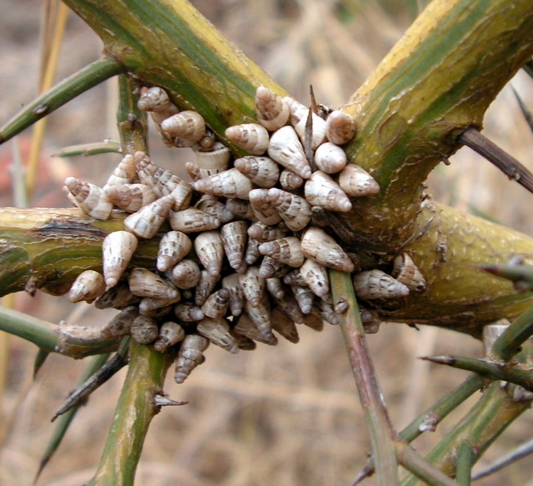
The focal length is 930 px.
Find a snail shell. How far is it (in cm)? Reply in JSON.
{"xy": [226, 184], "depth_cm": 17.6}
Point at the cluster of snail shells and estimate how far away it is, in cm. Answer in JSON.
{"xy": [230, 233], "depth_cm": 17.9}
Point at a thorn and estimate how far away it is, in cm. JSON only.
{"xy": [166, 401], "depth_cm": 17.5}
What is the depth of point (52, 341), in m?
0.197
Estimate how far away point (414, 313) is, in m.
0.195
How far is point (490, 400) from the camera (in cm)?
19.6
